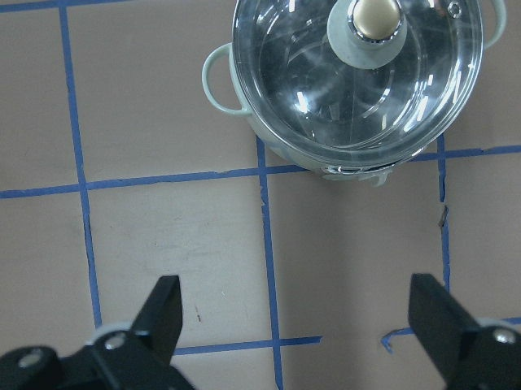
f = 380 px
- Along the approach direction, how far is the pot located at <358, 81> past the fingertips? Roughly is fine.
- Around 33 centimeters to go.
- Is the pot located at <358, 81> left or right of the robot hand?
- Right, as far as I can tell.
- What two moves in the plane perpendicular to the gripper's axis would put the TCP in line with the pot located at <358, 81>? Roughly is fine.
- Go 9 centimeters right and 11 centimeters up.
